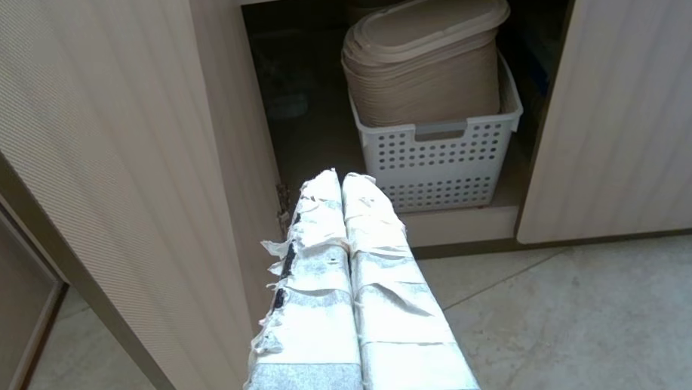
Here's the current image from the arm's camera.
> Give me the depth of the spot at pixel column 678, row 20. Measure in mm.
~613 millimetres
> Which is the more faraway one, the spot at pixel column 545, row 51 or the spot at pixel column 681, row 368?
the spot at pixel column 545, row 51
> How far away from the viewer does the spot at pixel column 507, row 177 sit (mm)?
~928 millimetres
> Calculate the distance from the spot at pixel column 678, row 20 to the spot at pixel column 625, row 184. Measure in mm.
~267 millimetres
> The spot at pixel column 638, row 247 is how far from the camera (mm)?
~907 millimetres
